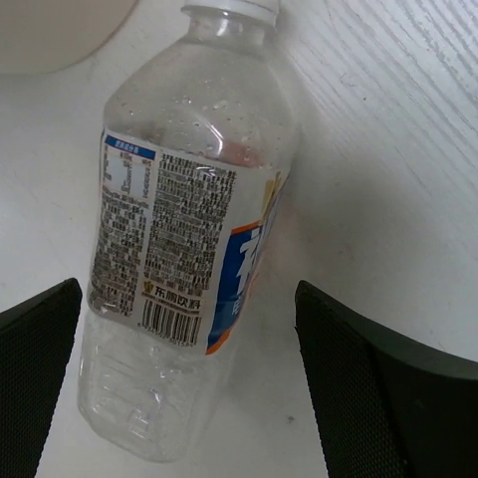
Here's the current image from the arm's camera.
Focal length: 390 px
Q1. If a scanner swept across the photo starting from its left edge, which would it reach first, the labelled bottle at pixel (201,131) or the blue label at pixel (126,146)?
A1. the blue label

Q2. Which side of the labelled bottle at pixel (201,131), left or right from the camera's view, can a gripper come in from sideways with no risk of bumping the blue label at pixel (126,146)?
A2. right

